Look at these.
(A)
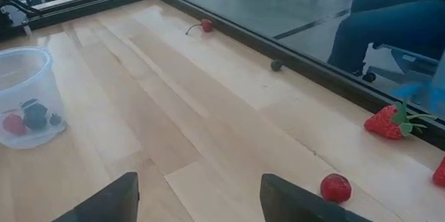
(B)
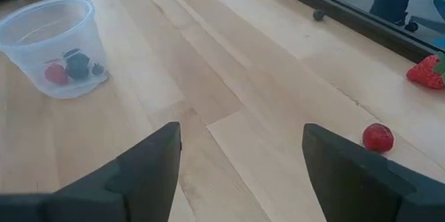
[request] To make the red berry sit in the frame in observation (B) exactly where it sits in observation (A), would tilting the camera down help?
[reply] No
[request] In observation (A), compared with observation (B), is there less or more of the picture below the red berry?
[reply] Less
